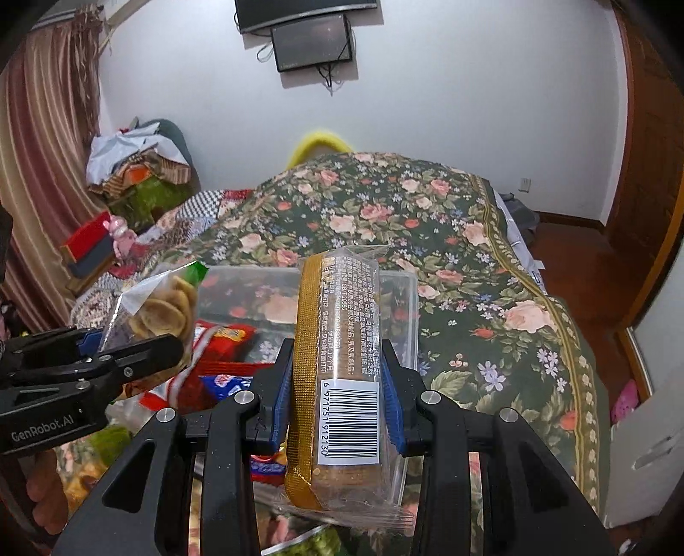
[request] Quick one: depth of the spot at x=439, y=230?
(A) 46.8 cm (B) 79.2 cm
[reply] A
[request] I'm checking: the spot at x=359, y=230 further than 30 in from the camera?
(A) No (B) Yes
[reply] A
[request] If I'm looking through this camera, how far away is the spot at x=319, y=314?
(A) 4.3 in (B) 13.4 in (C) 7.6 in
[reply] A
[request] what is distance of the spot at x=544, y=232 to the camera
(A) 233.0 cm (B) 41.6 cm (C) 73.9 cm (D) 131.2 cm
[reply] D
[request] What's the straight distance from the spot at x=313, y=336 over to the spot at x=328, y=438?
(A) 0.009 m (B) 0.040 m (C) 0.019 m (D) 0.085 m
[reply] B
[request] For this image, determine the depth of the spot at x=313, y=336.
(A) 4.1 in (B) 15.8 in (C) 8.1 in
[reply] A
